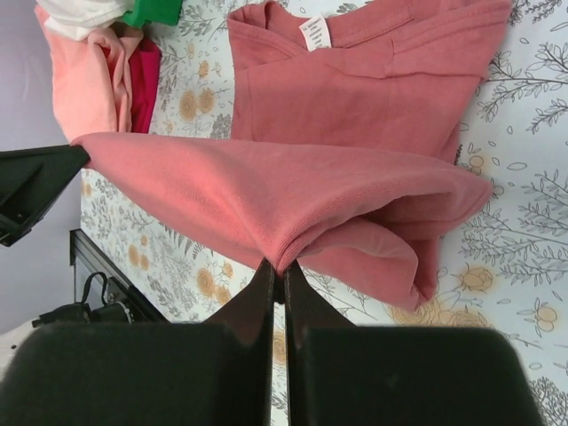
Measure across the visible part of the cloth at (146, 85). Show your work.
Physical size ≈ 3.6 cm
Edges: (131, 85), (157, 85)
Size in the image = 157 - 131 = 26 px
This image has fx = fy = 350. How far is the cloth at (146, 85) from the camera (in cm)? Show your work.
Depth = focal length * physical size / size in the image = 350 * 3.6 / 26 = 48.5 cm
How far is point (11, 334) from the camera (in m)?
0.515
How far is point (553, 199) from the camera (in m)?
0.215
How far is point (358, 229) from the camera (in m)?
0.165
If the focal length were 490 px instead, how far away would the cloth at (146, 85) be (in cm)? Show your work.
Depth = focal length * physical size / size in the image = 490 * 3.6 / 26 = 67.8 cm
